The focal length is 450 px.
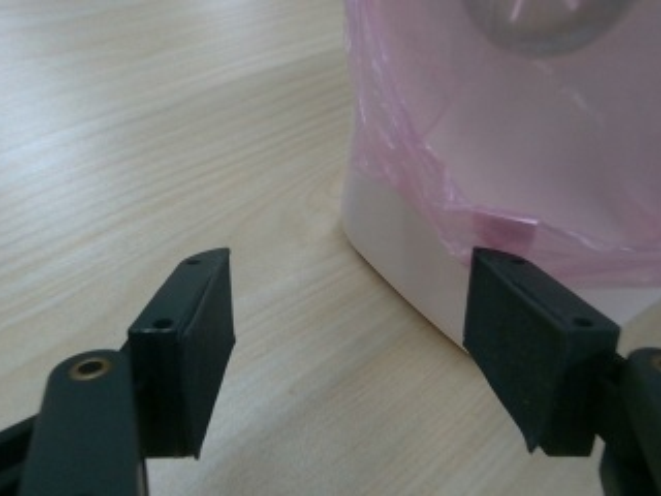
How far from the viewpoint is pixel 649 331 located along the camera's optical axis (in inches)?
7.13

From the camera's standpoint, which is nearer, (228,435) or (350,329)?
(228,435)

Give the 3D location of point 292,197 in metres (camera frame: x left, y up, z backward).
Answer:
(0.018, 0.023, -0.204)

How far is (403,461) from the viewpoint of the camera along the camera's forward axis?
14.0 centimetres

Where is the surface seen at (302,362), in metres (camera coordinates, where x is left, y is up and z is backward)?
(0.010, -0.040, -0.156)

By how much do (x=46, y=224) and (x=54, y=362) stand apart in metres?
0.064

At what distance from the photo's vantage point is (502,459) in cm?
14.4

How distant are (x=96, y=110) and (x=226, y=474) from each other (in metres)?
0.191

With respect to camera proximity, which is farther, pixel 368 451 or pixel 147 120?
pixel 147 120

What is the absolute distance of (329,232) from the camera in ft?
0.635

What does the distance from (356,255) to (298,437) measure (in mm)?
76

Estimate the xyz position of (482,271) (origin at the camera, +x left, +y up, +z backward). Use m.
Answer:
(-0.032, -0.005, -0.095)

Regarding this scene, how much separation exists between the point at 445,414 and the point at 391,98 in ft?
0.340

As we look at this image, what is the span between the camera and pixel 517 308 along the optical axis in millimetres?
83

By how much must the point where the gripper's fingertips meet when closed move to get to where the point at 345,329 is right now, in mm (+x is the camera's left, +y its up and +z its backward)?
(0, -22, -52)

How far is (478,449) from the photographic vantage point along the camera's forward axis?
0.475ft

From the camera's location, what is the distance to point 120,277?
0.167 meters

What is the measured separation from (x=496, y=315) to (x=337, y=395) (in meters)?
0.077

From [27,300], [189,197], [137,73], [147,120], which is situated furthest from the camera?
[137,73]

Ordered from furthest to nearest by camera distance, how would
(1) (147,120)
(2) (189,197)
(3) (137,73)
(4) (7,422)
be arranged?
1. (3) (137,73)
2. (1) (147,120)
3. (2) (189,197)
4. (4) (7,422)

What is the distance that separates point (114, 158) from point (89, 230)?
45mm

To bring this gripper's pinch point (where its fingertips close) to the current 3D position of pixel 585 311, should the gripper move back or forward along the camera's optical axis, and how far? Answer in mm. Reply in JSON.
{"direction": "back", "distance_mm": 40}

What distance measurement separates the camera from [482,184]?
0.123 meters

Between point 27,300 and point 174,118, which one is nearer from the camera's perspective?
point 27,300

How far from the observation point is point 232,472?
0.131m

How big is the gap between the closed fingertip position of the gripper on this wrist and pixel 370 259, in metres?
0.066

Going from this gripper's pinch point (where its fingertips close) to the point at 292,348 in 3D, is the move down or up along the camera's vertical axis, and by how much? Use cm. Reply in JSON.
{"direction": "down", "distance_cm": 2.8}
